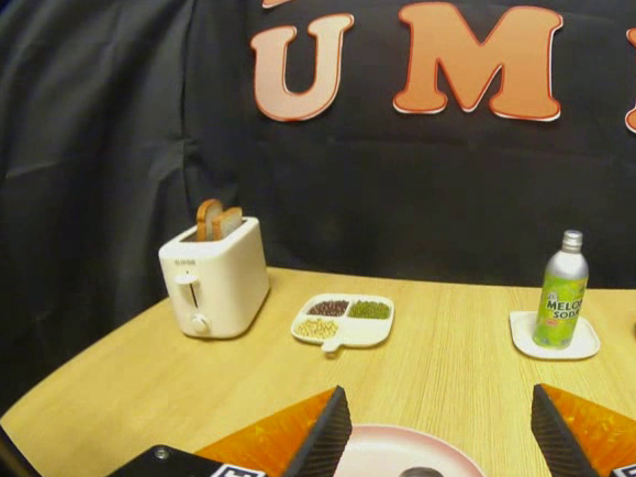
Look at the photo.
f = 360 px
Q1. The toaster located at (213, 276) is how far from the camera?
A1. 19.8 inches

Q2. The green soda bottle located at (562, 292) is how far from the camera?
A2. 14.9 inches

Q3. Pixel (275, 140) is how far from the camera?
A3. 34.7 inches

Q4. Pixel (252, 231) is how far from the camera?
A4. 23.9 inches

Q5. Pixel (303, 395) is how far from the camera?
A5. 15.9 inches

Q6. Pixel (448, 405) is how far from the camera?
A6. 13.8 inches

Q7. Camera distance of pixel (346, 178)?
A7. 32.6 inches

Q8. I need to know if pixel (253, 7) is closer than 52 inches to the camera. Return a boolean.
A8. true

